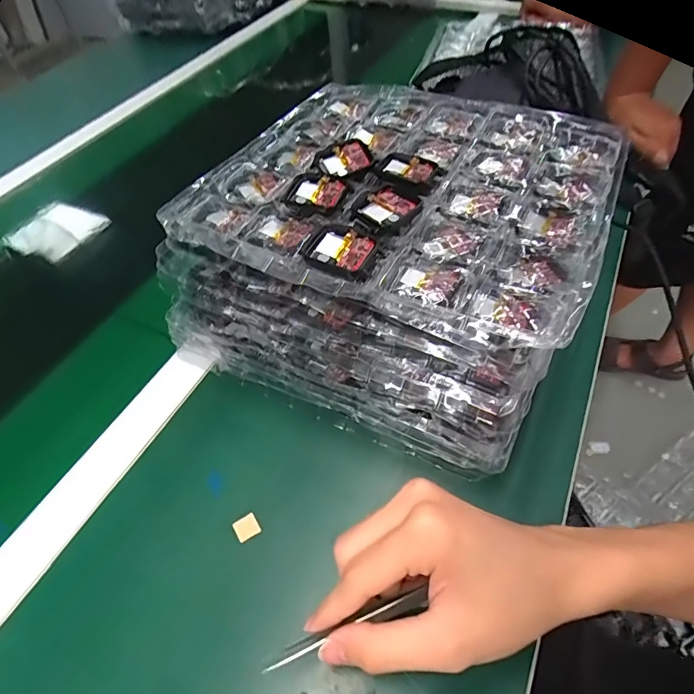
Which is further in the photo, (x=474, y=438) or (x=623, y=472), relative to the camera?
(x=623, y=472)

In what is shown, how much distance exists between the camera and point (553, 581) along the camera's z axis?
0.241m

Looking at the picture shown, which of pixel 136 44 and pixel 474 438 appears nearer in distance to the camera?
pixel 474 438

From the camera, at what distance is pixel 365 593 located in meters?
0.234

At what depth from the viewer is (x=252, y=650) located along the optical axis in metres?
0.283

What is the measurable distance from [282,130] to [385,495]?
32.7cm

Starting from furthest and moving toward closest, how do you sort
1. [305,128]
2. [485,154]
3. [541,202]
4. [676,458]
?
[676,458] → [305,128] → [485,154] → [541,202]

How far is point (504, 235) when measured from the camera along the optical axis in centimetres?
31.6

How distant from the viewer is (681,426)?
1.076m

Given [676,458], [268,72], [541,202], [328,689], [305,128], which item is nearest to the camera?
[328,689]

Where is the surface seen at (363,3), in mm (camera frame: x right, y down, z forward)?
(50, -1044, 1400)

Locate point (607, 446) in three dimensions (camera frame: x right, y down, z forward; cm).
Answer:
(59.9, 22.8, 106.0)

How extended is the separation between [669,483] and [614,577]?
0.931 metres

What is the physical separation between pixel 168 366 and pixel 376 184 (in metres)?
0.241

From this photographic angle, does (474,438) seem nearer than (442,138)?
Yes

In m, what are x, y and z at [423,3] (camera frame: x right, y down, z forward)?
(0.179, -0.801, 1.074)

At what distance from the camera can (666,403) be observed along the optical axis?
1.091 metres

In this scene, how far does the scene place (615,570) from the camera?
10.10 inches

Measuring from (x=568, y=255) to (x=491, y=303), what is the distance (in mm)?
71

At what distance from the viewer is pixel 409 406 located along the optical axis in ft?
1.020

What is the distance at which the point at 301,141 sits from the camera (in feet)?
1.359

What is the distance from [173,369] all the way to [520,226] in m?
0.308

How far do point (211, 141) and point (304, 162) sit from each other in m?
0.736
